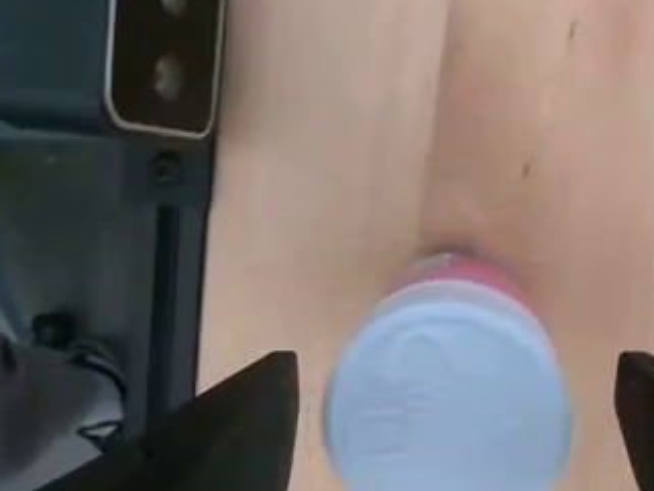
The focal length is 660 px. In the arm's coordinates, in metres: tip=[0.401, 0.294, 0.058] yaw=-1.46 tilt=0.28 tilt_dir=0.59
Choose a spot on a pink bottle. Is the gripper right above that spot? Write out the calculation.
Pink bottle: pixel (449, 412)
Spot straight below the gripper: (467, 377)
Gap right in the image ≈ -0.002 m
Gap up in the image ≈ -0.001 m
Image right, in the arm's axes = (cos(yaw), sin(yaw)) = (cos(-1.46), sin(-1.46)) = (0.111, -0.994)
Image up, in the arm's axes = (-sin(yaw), cos(yaw)) = (0.994, 0.111)
Move = gap right * image right + gap up * image up = -0.002 * (0.111, -0.994) + (-0.001) * (0.994, 0.111) = (-0.001, 0.002) m
Goal = tip + move = (0.401, 0.294) + (-0.001, 0.002) = (0.400, 0.296) m
Distance to move = sqrt((-0.001)^2 + 0.002^2) = 0.002 m
Lined up (within 0.02 m)? 0.002 < 0.02, so yes
